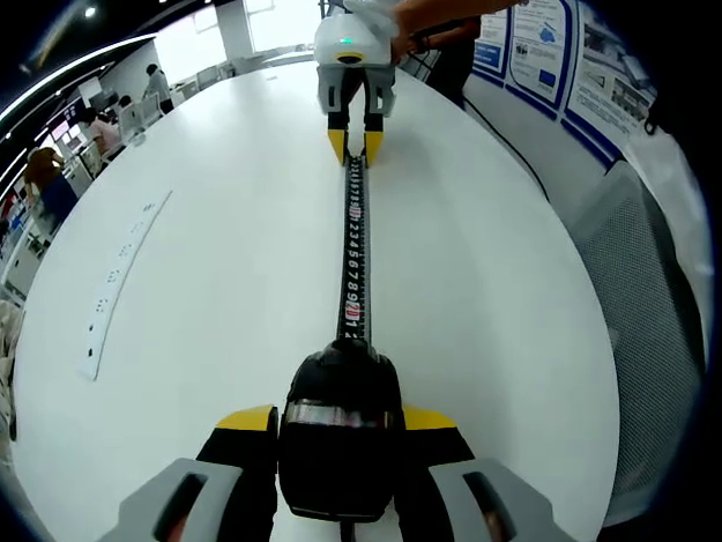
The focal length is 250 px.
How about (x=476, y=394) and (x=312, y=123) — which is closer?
(x=476, y=394)

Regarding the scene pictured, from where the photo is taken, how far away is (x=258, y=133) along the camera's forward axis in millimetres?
374

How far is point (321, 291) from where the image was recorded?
0.621 feet

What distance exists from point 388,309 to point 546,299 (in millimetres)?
163

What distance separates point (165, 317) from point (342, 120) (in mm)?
280

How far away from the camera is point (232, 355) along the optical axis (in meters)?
0.156

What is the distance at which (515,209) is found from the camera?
262 millimetres

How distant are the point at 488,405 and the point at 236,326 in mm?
199

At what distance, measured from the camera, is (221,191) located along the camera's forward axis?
269mm

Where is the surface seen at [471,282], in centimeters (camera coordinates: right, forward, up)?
(9.6, 19.7, -0.9)

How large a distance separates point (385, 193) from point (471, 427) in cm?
23.5

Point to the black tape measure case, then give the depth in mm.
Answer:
(339, 429), 65 mm

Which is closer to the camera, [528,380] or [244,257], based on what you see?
[528,380]

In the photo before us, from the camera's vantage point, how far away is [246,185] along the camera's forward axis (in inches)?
10.74

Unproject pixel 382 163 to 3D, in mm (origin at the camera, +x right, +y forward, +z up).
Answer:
(30, 297, 140)

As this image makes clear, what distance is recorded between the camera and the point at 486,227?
9.38 inches

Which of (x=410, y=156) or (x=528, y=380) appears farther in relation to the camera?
(x=410, y=156)

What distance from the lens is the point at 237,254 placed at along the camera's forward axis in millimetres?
209
